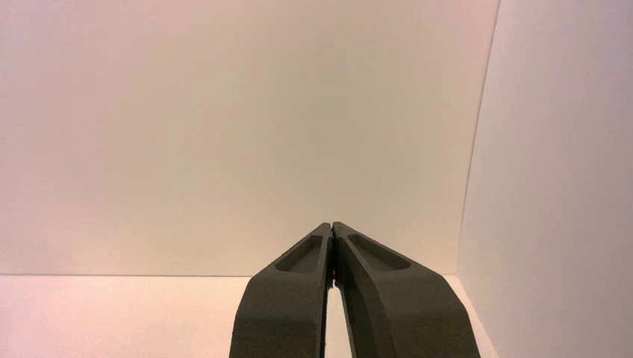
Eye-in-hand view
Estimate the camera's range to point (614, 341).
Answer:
29.9 cm.
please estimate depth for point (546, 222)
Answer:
36.8 cm.
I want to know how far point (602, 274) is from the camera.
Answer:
30.5 cm.
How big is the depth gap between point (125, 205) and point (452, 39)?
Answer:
9.8 cm.
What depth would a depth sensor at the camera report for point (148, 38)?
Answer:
45.2 cm.
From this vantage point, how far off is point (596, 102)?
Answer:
30.3 cm.
